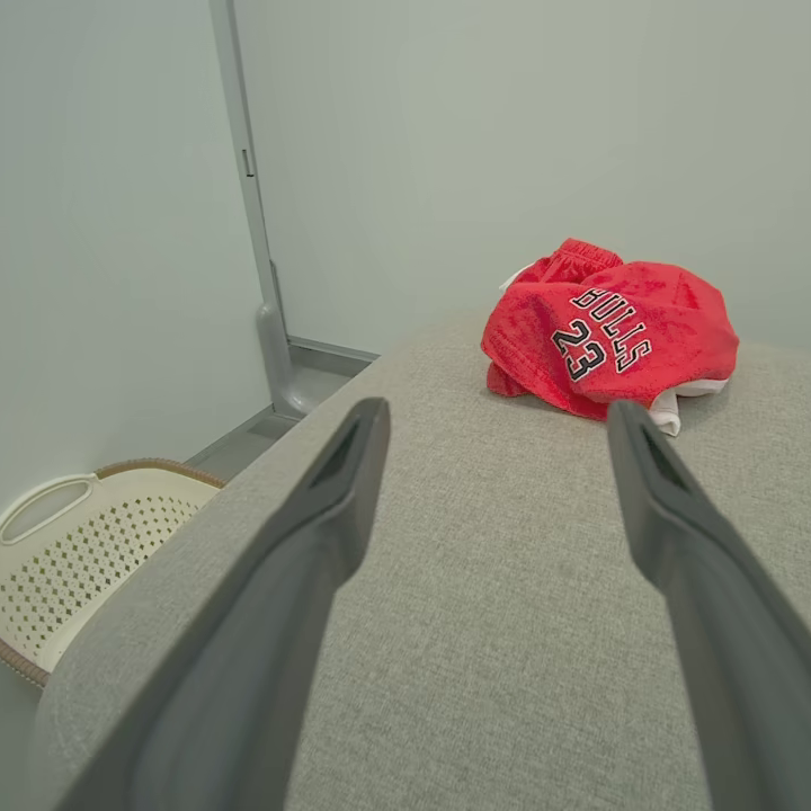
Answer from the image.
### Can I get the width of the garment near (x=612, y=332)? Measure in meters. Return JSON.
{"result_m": 0.17}

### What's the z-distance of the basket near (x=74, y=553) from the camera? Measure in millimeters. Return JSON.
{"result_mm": 634}

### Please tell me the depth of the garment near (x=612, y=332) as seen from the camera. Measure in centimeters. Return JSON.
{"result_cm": 37}

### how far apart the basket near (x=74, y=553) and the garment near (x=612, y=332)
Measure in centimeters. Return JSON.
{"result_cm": 67}

